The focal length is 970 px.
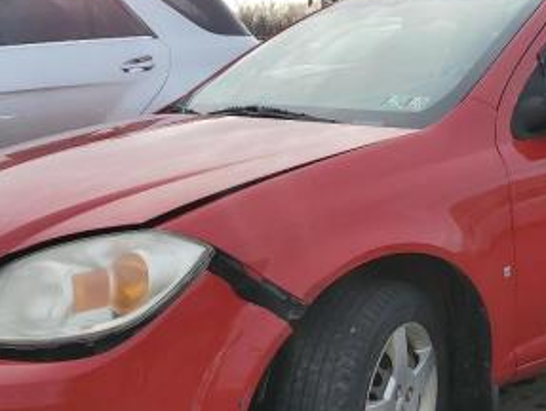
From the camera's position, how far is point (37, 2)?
19.1ft

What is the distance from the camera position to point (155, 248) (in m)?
2.18

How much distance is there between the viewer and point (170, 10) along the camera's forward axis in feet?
20.5

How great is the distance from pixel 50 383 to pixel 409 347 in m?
0.99

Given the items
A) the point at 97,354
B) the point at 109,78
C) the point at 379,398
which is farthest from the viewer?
the point at 109,78

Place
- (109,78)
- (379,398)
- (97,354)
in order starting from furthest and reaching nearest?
1. (109,78)
2. (379,398)
3. (97,354)

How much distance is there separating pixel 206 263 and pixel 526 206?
3.45ft

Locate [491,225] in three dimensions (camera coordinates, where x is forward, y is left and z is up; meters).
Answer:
(2.67, -0.61, -0.06)

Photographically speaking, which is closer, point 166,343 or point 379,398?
point 166,343

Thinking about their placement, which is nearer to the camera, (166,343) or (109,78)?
(166,343)

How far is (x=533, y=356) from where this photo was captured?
2862 mm

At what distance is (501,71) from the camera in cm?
285

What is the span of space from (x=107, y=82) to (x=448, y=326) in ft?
11.7

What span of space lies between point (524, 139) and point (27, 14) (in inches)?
148

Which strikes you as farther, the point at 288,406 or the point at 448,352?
the point at 448,352

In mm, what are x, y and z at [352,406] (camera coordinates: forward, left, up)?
(2311, -191, -482)

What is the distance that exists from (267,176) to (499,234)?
72 cm

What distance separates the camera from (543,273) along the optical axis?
2808mm

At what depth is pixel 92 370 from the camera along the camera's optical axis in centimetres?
205

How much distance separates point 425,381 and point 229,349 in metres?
0.71

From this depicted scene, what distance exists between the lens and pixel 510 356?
2789 mm

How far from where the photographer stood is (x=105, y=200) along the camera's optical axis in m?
2.35

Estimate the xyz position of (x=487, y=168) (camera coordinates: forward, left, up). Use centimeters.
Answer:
(269, -60, 11)
